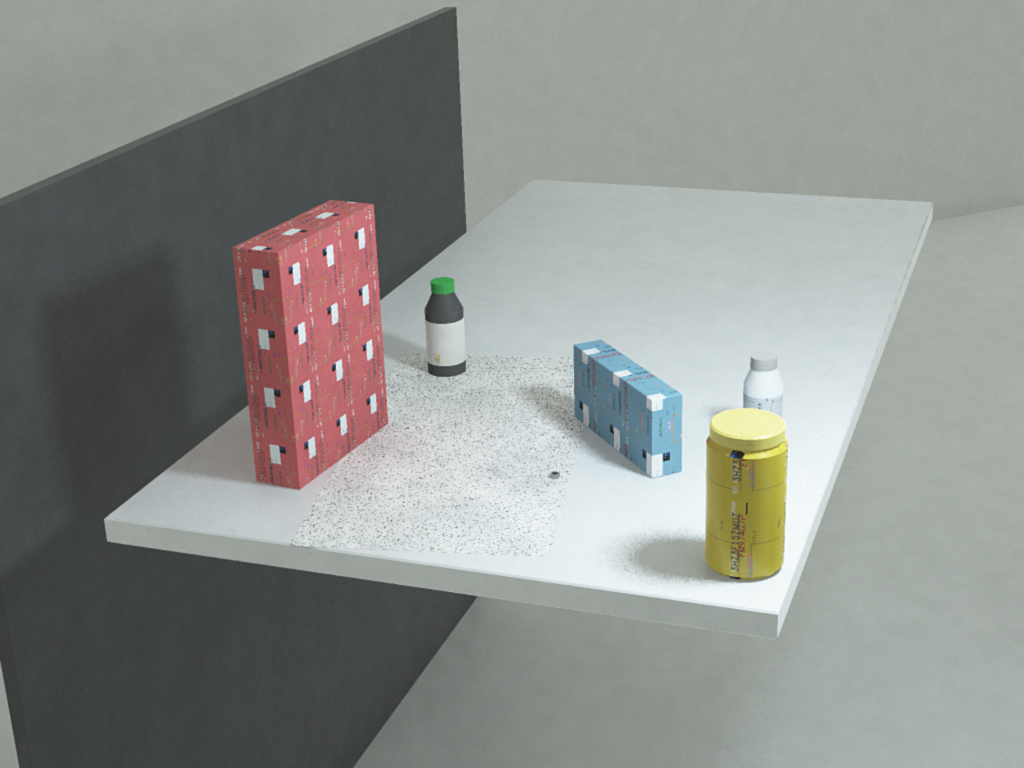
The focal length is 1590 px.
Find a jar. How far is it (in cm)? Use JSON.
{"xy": [746, 493], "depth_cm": 147.1}
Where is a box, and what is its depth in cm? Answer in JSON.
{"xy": [311, 340], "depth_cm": 170.6}
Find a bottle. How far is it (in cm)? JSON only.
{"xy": [445, 330], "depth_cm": 199.6}
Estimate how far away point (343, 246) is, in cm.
173.9
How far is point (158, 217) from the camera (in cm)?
198.4
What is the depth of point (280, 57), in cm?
447.3
